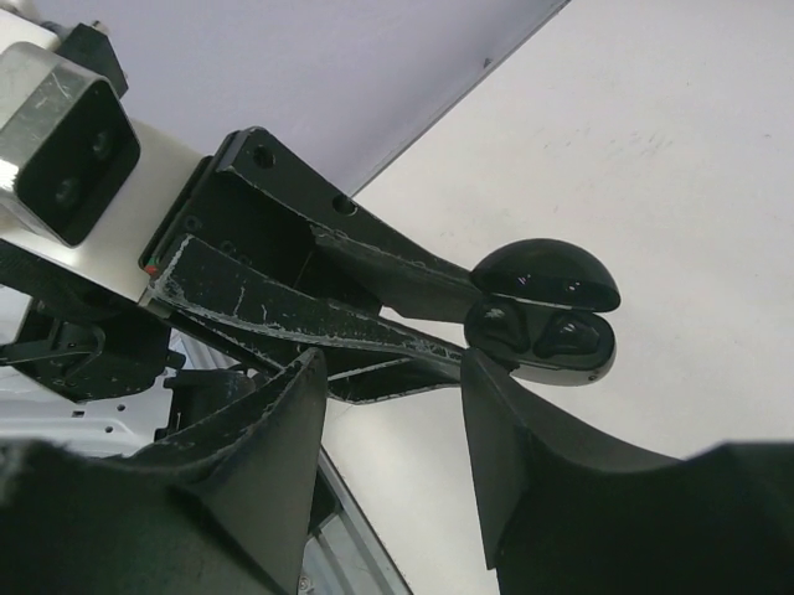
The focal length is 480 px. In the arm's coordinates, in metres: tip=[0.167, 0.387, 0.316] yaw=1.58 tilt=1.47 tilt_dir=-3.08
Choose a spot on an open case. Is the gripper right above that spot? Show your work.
Open case: pixel (552, 353)
Spot straight below the gripper: (554, 514)
Offset right in the picture ≈ 0.045 m
Offset up in the picture ≈ 0.001 m
Picture right, in the arm's axes = (cos(yaw), sin(yaw)) = (cos(1.58), sin(1.58)) = (-0.009, 1.000)
Picture up, in the arm's axes = (-sin(yaw), cos(yaw)) = (-1.000, -0.009)
Move = offset right × picture right + offset up × picture up = 0.045 × (-0.009, 1.000) + 0.001 × (-1.000, -0.009) = (-0.001, 0.045) m
Target = tip + move = (0.167, 0.387) + (-0.001, 0.045) = (0.166, 0.432) m
Length of the move = √((-0.001)² + 0.045²) = 0.045 m
Lined up (within 0.02 m)? 0.045 ≥ 0.02, so no
